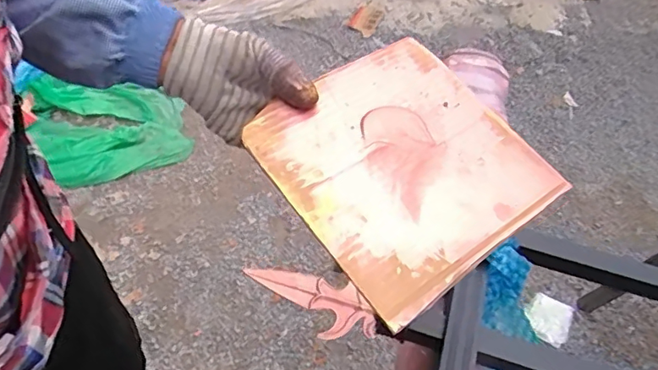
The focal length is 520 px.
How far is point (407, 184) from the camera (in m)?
0.363
